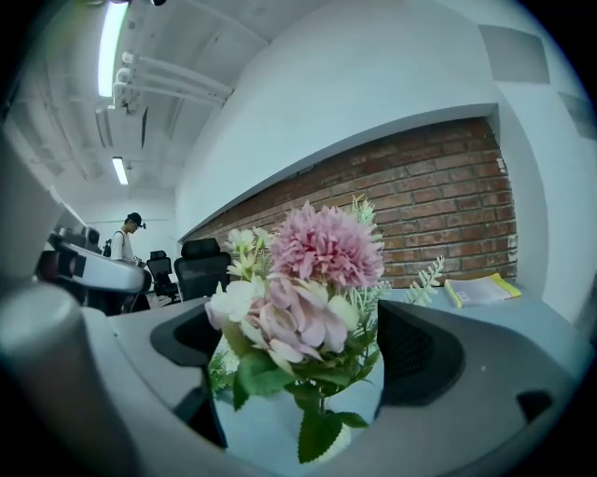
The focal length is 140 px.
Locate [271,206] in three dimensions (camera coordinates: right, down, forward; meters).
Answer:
(-0.174, -0.198, 0.993)

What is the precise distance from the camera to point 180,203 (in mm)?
2744

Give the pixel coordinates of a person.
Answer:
(127, 238)

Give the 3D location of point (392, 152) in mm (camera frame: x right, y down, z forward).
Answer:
(427, -363, 503)

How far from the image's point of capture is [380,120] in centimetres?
40.5

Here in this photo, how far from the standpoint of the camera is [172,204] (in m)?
3.409

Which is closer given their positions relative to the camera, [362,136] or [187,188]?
[362,136]

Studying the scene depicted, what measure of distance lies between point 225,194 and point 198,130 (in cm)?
196.6

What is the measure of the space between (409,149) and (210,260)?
1.581 m

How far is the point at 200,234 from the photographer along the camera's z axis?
2198 mm

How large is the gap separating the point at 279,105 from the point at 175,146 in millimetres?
2814

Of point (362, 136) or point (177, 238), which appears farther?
point (177, 238)

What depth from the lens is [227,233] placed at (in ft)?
4.842

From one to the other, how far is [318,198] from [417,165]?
0.503m

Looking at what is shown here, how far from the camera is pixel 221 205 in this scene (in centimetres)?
123.2

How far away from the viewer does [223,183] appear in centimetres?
119.1

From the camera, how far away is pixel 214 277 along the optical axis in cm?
114.4

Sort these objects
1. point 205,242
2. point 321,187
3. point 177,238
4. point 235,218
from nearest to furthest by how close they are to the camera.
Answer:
point 321,187 → point 205,242 → point 235,218 → point 177,238
